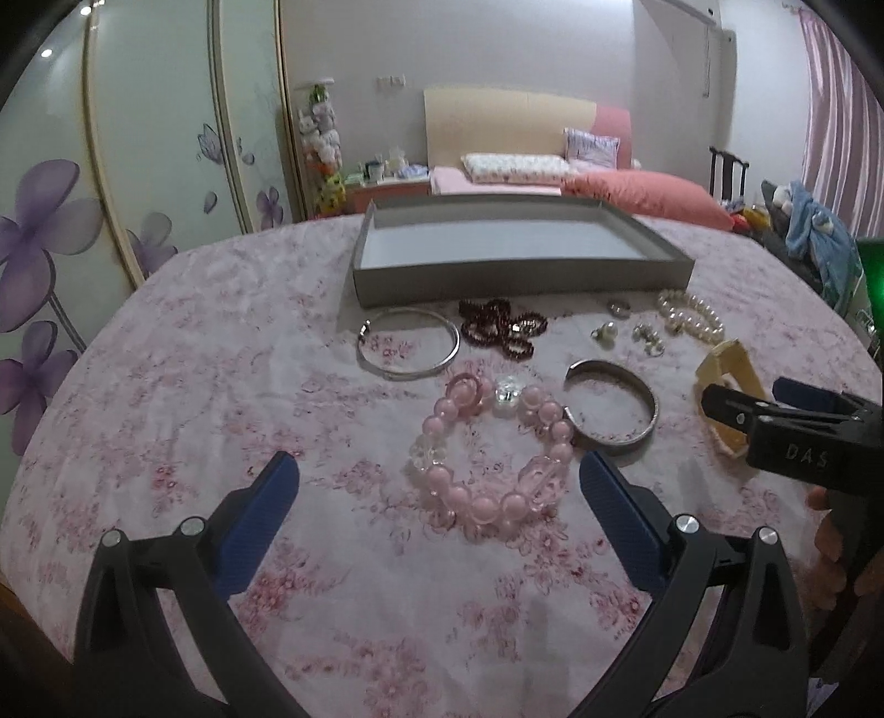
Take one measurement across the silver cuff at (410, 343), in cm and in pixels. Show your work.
Actual span: about 7.2 cm
Endpoints: (356, 343), (459, 343)
Span in pixels = 459 - 356 = 103 px
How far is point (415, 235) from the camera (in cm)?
38.0
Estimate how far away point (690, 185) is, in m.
1.08
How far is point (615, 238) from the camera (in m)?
0.38
